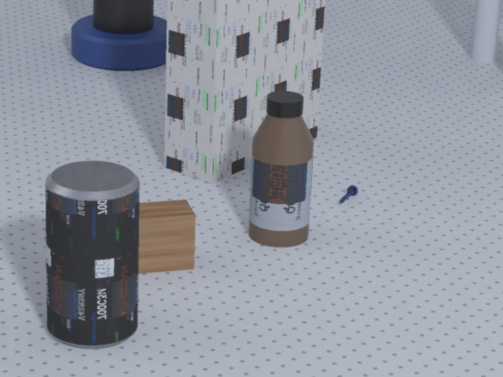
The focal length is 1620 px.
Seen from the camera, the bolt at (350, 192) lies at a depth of 1.43m.
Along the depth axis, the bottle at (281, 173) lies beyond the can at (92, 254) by 0.18m.
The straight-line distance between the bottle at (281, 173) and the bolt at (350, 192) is 0.14m.
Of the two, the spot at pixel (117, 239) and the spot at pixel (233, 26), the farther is the spot at pixel (233, 26).
